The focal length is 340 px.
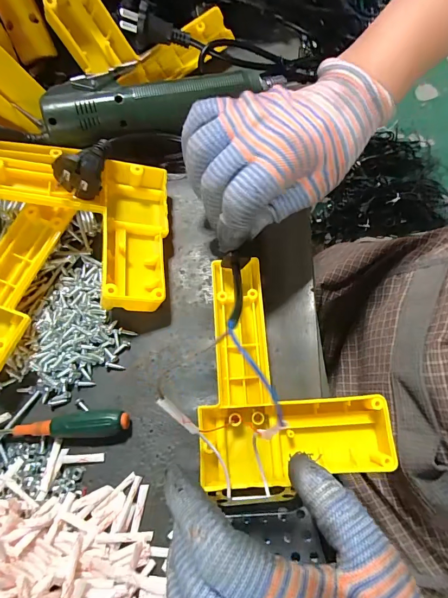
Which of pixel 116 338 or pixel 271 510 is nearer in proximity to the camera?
pixel 271 510

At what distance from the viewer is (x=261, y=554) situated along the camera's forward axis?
15.1 cm

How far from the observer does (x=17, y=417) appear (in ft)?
0.788

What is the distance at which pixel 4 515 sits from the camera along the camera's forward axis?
20.8cm

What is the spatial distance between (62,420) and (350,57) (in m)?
0.313

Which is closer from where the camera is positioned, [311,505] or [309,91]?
[311,505]

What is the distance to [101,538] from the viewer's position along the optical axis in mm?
212

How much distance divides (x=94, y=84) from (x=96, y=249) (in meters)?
0.129

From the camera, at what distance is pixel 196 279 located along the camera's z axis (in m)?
0.274

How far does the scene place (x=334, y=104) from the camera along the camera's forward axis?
0.211m

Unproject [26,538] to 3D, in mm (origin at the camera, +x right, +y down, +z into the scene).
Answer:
(-115, 140, 201)

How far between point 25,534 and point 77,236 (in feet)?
0.687

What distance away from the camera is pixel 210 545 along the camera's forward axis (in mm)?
150

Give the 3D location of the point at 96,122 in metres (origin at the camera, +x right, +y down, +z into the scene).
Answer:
(-0.102, -0.142, 0.277)

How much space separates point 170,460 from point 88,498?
0.185ft

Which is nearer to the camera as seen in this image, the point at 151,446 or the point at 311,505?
the point at 311,505

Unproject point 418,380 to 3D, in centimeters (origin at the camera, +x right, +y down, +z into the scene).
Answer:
(15.2, 6.3, 27.0)

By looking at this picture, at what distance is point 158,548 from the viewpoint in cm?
21.4

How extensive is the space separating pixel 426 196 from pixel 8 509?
1.353 m

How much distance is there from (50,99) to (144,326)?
0.192 metres

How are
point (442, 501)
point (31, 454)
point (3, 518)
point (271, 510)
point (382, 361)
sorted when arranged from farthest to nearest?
point (382, 361) > point (442, 501) > point (31, 454) > point (3, 518) > point (271, 510)

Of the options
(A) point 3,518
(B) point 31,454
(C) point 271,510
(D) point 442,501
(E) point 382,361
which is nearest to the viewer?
(C) point 271,510

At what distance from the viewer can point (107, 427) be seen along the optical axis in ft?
0.742
